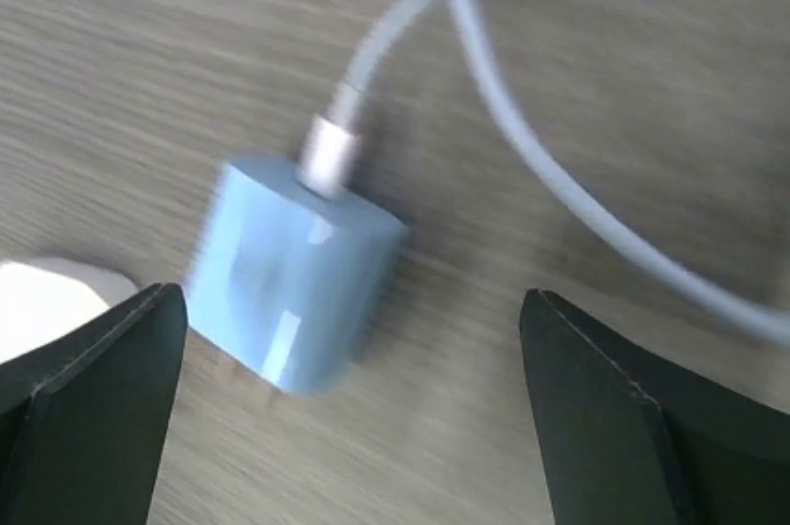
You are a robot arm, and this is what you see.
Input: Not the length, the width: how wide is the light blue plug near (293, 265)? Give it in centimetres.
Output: 4.4 cm
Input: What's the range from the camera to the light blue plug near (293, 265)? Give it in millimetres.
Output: 160 mm
